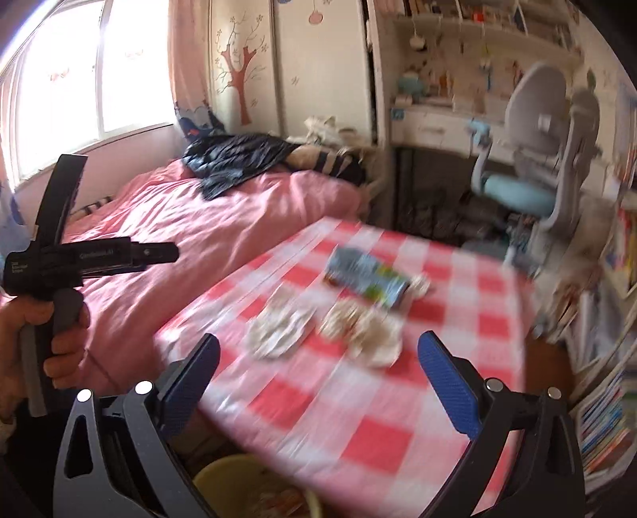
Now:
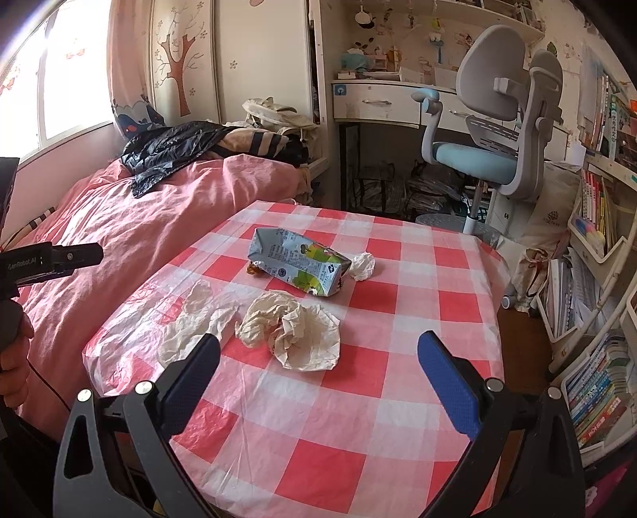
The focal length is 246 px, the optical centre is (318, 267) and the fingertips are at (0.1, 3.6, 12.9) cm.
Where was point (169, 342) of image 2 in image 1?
[253, 333]
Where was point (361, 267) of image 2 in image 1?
[418, 287]
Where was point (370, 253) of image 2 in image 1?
[426, 275]
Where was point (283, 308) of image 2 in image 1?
[358, 314]
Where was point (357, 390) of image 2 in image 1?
[410, 383]
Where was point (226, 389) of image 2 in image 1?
[304, 375]
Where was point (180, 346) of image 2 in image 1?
[263, 338]
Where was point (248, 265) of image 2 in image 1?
[323, 275]
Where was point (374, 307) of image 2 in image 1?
[427, 320]
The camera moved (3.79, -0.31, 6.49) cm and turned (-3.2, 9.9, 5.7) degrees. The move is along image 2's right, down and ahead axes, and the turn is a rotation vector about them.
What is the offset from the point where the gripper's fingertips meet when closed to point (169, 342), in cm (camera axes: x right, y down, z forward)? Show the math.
In image 1: (253, 333)
Lens distortion: too large to triangulate
Depth by eye ≈ 22.9 cm
Right of the camera ≈ -16.7 cm
Down from the camera ≈ 8.3 cm
From the fingertips = (right, down, depth) - fingertips = (-16.7, 8.3, 22.9) - (0.1, 3.6, 12.9) = (-16.8, 4.7, 10.0) cm
Between the fingers? no
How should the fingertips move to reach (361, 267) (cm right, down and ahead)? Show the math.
In image 1: (418, 287)
Lens distortion: too large to triangulate
Depth by eye ≈ 33.8 cm
Right of the camera = (x - centre x) × depth / focal length = (361 - 318) × 33.8 / 246 = 5.9 cm
Down from the camera = (y - centre y) × depth / focal length = (267 - 267) × 33.8 / 246 = 0.0 cm
From the fingertips = (right, down, depth) - fingertips = (5.9, 0.0, 33.8) - (0.1, 3.6, 12.9) = (5.8, -3.6, 20.9) cm
Between the fingers? no
